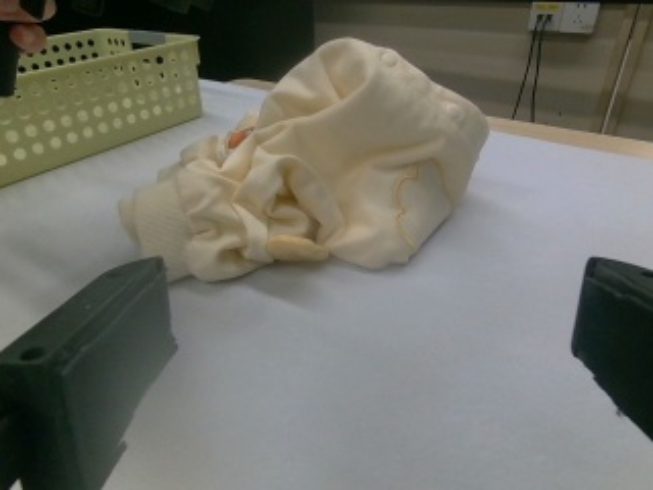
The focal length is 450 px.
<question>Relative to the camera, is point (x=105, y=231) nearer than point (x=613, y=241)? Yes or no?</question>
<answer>no</answer>
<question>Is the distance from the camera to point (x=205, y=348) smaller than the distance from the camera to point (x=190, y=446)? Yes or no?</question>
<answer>no</answer>
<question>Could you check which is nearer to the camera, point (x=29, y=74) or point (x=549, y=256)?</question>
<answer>point (x=549, y=256)</answer>
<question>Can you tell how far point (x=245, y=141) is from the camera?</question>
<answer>approx. 26.5 centimeters</answer>
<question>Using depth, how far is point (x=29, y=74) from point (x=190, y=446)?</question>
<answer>approx. 34.2 centimeters</answer>
